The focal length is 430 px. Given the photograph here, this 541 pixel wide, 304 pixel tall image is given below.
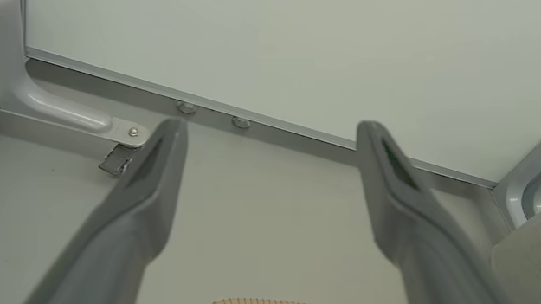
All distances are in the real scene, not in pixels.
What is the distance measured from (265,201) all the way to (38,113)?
1.245ft

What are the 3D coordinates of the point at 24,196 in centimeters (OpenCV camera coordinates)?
(-34.1, 6.1, 58.0)

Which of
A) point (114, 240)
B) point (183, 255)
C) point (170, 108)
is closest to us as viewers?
point (114, 240)

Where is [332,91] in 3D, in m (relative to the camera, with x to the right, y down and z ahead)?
(0.109, -0.106, 0.721)

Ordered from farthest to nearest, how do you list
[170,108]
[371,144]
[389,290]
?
[170,108]
[389,290]
[371,144]

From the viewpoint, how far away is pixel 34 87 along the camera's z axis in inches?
22.35

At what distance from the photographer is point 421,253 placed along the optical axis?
7.5 centimetres

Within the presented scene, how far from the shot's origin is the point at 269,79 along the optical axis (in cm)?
70.4

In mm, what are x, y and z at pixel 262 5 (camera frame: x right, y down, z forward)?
(-10, -219, 609)

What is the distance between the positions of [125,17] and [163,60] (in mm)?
90

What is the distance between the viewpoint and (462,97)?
0.733 meters

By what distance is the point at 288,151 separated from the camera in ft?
2.772

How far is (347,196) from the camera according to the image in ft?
2.680

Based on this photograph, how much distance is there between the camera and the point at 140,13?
0.614 metres

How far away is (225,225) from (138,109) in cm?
27.8

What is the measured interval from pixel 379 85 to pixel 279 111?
0.179m

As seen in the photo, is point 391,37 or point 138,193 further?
point 391,37

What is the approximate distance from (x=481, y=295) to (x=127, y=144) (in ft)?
1.980

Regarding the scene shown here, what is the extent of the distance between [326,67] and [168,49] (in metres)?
0.260

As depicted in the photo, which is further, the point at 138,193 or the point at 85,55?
the point at 85,55

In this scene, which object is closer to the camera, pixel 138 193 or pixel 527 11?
pixel 138 193

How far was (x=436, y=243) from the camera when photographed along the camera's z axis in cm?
7.5

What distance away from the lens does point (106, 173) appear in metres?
0.653
